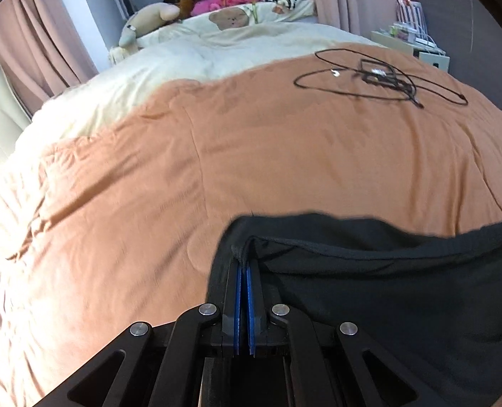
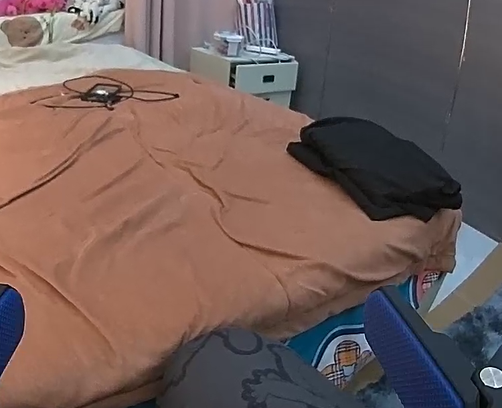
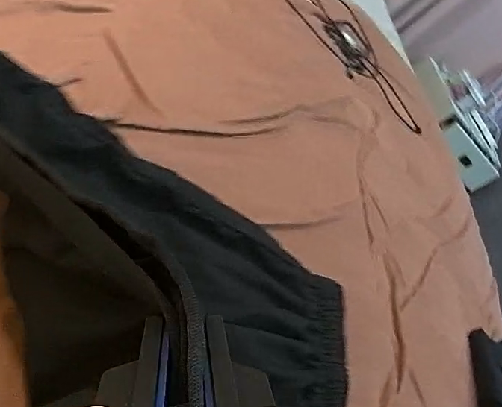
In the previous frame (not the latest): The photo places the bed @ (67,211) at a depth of twenty-three inches.
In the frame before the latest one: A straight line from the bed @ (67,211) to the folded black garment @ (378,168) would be twenty-one inches long.
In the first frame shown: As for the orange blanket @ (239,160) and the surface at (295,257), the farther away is the orange blanket @ (239,160).
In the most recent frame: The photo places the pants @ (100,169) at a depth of eleven inches.
